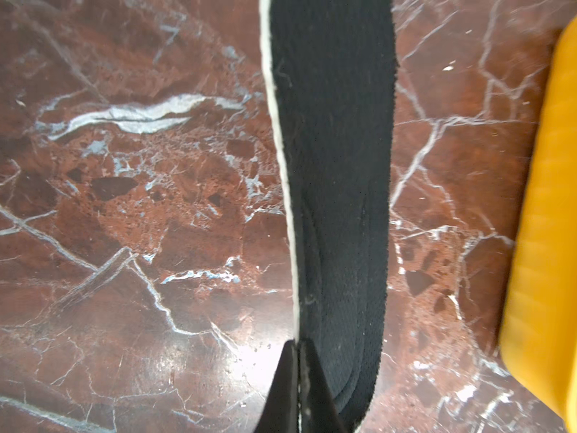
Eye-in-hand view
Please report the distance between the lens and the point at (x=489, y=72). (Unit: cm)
About 20.1 cm
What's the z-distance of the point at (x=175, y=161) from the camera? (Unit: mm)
About 176 mm
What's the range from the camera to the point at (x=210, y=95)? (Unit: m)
About 0.174 m
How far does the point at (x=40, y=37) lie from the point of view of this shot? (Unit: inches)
About 6.2 in
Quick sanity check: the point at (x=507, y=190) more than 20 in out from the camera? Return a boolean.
False
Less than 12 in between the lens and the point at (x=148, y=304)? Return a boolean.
True
